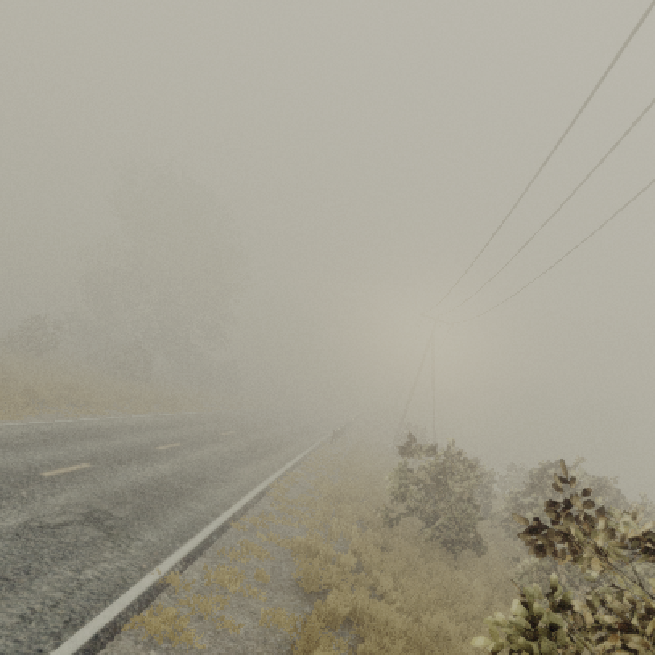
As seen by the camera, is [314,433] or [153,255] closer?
[314,433]

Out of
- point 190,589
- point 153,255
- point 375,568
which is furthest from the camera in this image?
point 153,255

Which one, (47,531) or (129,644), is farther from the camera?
(47,531)

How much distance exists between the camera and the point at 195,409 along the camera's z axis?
3307cm

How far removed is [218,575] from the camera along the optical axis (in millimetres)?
8665

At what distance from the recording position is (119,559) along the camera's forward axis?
8036 mm

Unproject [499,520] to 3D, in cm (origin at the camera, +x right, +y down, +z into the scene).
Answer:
(612, 690, 1724)

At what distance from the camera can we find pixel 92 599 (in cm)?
667

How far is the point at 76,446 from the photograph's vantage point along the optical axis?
563 inches

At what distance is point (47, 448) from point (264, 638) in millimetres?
8864

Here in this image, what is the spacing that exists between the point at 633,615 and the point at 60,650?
5727mm

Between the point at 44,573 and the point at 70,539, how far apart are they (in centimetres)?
128

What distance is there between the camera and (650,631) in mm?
3619

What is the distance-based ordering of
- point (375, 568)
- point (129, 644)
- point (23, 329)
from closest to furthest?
1. point (129, 644)
2. point (375, 568)
3. point (23, 329)

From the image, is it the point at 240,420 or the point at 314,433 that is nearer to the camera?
the point at 240,420

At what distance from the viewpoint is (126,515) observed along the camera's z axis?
9964mm

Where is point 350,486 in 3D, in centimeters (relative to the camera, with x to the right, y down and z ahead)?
(84, 568, 1763)

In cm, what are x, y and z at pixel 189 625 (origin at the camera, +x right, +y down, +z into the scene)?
(-189, 414, 693)

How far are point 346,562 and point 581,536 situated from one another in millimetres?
6760
